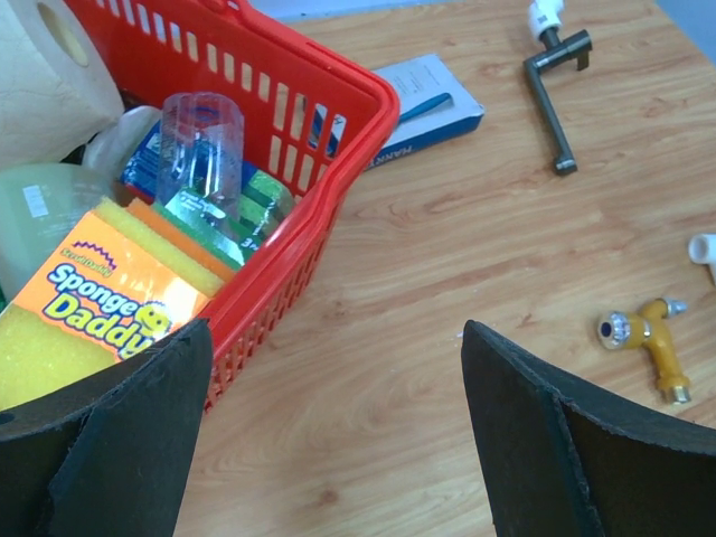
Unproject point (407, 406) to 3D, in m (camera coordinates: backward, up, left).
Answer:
(-0.445, -0.127, -0.045)

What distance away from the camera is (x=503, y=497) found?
11.1 cm

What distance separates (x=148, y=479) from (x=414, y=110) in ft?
1.782

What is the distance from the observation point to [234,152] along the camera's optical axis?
0.317 m

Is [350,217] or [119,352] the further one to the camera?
[350,217]

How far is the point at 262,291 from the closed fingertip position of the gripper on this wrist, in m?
0.080

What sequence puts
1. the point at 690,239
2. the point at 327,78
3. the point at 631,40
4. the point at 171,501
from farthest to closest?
the point at 631,40
the point at 690,239
the point at 327,78
the point at 171,501

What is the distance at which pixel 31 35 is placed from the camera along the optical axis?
25.3cm

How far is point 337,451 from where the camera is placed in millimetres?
417

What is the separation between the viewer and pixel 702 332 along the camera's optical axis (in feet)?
1.726

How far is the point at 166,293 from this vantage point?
8.69 inches

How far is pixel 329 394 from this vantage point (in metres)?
0.439

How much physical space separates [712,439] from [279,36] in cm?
30.0

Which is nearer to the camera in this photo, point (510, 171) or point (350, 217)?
point (350, 217)

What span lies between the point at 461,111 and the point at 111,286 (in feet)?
1.581

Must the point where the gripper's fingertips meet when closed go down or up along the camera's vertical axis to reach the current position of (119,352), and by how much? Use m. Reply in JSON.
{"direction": "down", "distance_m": 0.019}

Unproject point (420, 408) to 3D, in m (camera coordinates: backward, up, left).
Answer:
(-0.445, -0.129, -0.056)

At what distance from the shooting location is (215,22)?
0.316 metres

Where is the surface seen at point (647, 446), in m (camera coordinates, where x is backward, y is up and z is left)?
(-0.063, -0.023, -0.037)

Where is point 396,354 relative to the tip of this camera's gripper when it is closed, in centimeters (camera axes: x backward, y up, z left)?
(-31.7, -6.4, -4.3)

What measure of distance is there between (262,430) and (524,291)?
0.992 feet

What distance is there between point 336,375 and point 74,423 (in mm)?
387

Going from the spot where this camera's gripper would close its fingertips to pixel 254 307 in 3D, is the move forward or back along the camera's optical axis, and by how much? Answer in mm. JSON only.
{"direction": "forward", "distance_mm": 67}

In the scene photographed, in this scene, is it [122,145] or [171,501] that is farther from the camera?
[122,145]

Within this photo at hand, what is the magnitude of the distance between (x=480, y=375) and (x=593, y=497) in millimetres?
56

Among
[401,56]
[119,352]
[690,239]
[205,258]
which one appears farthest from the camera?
[401,56]

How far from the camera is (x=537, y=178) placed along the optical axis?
0.597 metres
